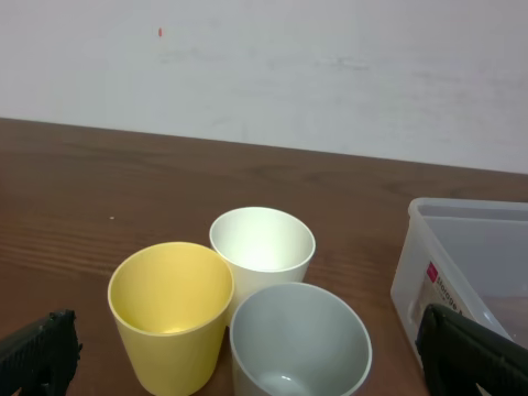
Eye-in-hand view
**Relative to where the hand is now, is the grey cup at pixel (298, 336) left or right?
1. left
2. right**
2

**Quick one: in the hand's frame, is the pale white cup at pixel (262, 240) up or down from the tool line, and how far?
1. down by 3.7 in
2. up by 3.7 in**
1

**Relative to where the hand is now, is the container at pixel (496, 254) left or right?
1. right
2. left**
1

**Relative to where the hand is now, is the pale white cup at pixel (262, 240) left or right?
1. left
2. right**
2

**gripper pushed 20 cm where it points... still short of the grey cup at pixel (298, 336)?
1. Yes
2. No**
2

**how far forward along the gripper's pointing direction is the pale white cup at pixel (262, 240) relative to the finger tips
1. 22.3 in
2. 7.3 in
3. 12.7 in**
2

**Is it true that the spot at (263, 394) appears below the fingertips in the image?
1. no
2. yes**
2

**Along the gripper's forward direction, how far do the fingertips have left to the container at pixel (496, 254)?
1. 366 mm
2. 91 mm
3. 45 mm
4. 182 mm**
4

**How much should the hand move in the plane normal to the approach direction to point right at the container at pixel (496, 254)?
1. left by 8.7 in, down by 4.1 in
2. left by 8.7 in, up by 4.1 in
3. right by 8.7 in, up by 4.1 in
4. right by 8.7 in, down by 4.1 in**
4

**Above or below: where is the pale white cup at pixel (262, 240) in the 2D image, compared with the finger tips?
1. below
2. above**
2

